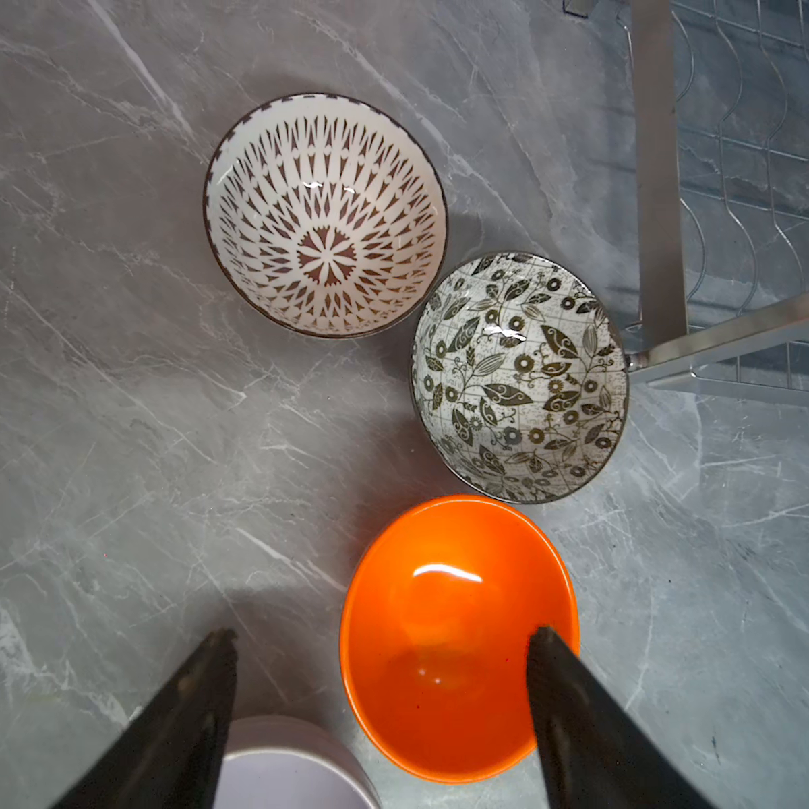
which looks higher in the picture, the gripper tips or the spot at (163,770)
The gripper tips are higher in the picture.
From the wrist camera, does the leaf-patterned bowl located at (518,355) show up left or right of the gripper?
Easy: right.
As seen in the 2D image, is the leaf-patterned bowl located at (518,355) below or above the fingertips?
In the 2D image, the leaf-patterned bowl located at (518,355) is above the fingertips.
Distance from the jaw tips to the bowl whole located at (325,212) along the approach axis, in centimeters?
Something like 20.9cm.
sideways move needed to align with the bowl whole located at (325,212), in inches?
Roughly 1.3in left.
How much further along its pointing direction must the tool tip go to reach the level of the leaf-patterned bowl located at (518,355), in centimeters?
18.9cm along the approach axis.
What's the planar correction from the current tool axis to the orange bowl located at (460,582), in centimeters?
Move 3.9cm right and 9.9cm down.
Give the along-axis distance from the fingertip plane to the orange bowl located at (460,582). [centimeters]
Around 10.8cm to go.
